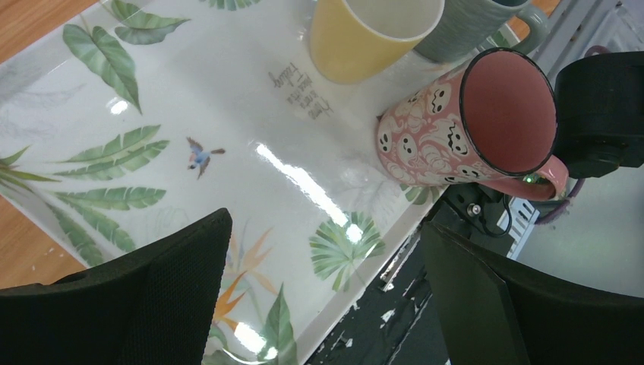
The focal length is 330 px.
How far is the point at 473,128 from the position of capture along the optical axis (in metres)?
0.258

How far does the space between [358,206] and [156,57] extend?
0.211 meters

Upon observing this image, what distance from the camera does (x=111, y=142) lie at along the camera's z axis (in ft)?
0.814

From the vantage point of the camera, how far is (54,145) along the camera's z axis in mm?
237

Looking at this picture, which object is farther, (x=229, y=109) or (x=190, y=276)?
(x=229, y=109)

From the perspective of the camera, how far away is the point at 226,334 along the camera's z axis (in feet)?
0.856

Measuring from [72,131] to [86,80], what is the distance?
0.041m

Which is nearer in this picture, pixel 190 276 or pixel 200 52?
pixel 190 276

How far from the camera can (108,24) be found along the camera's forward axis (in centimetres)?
25.3

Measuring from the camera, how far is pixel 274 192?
0.922 feet

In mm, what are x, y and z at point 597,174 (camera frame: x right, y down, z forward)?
(222, -9, 267)

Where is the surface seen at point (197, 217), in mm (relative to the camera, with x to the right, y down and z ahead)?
(-104, 25, 261)

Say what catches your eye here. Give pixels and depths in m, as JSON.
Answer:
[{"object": "pink cup", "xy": [456, 129], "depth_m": 0.207}]

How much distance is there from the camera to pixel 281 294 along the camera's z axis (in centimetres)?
27.6

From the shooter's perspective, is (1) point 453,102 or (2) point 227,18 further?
(2) point 227,18

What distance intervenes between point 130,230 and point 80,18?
0.162 metres

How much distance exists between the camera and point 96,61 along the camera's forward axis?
251 mm

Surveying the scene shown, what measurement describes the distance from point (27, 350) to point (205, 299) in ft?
0.227
